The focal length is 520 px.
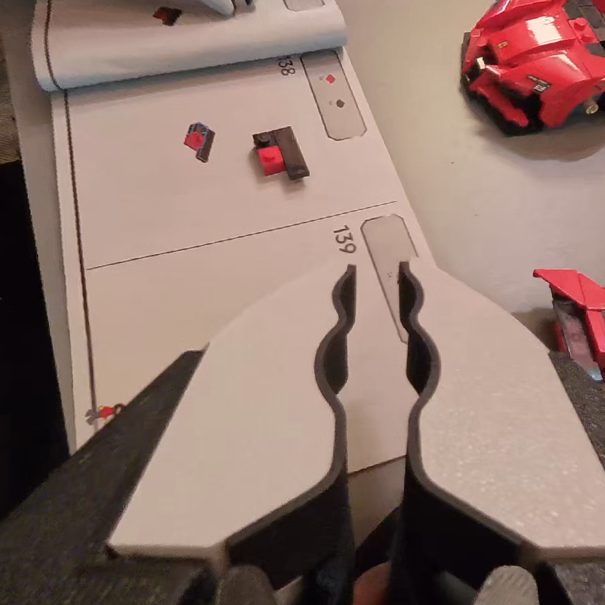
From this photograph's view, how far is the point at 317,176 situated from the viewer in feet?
0.69

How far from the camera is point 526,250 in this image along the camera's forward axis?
0.19 metres

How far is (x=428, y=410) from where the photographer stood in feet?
0.26

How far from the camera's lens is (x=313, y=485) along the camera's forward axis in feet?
0.23

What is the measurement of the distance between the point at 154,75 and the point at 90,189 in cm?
6.3

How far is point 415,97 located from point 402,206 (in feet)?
0.20

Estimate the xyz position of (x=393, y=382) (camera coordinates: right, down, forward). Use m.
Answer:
(0.031, 0.026, 0.168)

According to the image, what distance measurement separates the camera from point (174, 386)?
9.1 cm

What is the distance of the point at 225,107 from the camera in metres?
0.23

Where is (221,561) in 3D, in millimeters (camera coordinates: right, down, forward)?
(-9, 31, 65)

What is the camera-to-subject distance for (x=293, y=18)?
23.1 cm

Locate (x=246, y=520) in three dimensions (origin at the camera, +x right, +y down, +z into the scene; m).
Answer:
(-0.006, 0.028, 0.068)

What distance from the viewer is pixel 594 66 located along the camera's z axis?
19.1 cm

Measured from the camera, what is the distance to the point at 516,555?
0.199ft
